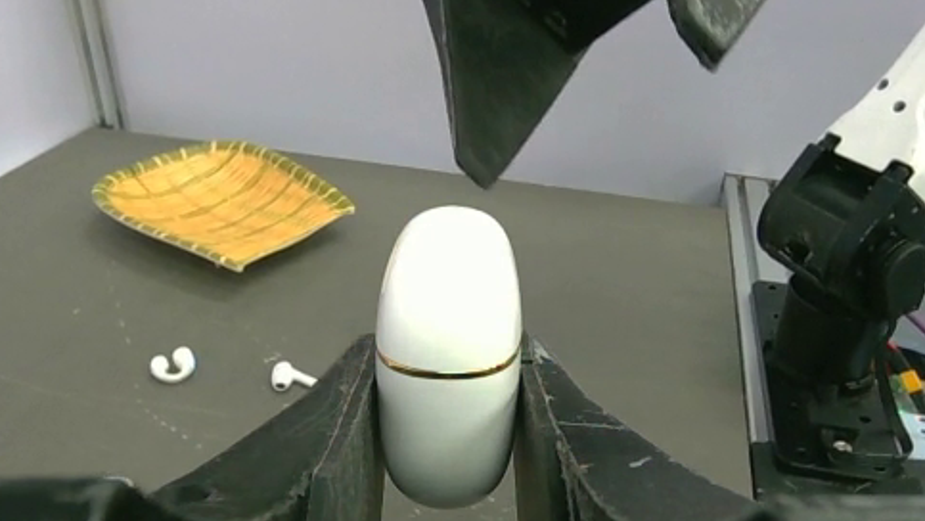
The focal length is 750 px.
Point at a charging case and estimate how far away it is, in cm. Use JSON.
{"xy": [449, 353], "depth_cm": 10.6}
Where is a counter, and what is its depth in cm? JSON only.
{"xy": [54, 374], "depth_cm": 49.2}
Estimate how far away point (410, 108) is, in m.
0.821
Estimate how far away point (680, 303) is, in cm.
57.6
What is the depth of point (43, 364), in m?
0.501
